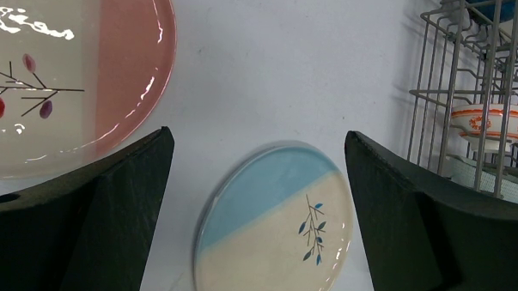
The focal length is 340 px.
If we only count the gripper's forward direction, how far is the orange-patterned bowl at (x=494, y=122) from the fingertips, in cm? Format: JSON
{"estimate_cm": 18.7}
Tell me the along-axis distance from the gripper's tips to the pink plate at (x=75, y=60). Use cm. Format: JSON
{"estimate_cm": 9.4}
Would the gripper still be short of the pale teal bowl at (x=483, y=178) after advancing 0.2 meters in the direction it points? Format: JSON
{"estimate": false}
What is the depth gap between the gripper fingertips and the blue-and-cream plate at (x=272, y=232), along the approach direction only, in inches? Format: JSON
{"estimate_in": 1.5}
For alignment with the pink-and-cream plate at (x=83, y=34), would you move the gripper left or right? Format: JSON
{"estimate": "left"}
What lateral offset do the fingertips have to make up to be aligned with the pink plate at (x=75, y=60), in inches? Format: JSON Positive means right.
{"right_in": -5.5}
